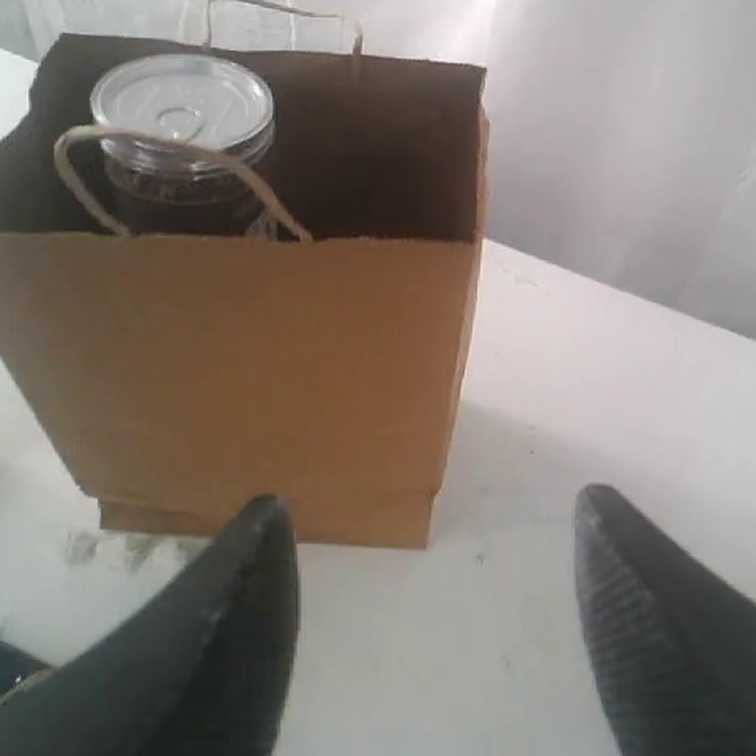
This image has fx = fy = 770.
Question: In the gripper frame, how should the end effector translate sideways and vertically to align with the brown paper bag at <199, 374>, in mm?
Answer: 101mm left / 65mm down

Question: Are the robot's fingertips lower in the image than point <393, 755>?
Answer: no

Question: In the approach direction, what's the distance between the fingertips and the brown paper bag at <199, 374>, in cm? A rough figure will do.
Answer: approximately 23cm

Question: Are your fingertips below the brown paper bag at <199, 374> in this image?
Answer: yes

